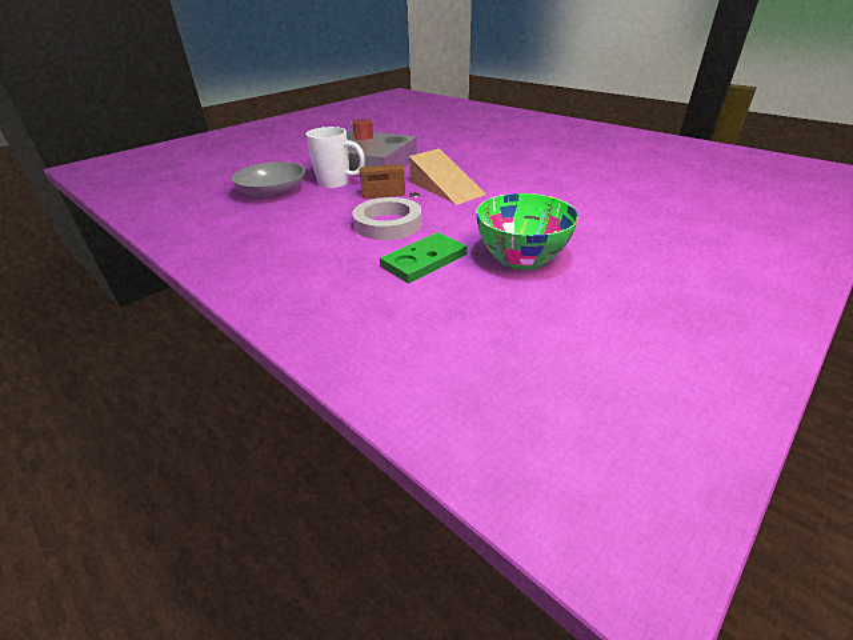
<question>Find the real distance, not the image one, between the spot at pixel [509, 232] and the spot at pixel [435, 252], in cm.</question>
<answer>12.2</answer>
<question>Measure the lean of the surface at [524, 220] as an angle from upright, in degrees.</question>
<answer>27</answer>
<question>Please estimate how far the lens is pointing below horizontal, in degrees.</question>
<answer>37</answer>
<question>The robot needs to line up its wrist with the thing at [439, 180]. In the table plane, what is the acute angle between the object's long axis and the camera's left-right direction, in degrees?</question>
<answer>54</answer>
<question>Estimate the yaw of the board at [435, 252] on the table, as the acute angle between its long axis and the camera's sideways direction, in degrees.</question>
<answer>42</answer>
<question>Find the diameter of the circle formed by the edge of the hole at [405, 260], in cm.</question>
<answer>3.1</answer>
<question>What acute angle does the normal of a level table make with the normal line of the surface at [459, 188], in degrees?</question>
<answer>20</answer>
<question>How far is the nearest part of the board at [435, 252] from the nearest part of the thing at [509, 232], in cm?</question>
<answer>2.7</answer>
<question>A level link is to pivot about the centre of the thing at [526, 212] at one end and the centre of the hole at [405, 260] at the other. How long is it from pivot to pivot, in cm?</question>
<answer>17.0</answer>
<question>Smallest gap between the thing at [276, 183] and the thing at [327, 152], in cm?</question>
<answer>1.7</answer>
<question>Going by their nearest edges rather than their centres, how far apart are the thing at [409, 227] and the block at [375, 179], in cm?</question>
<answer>6.0</answer>
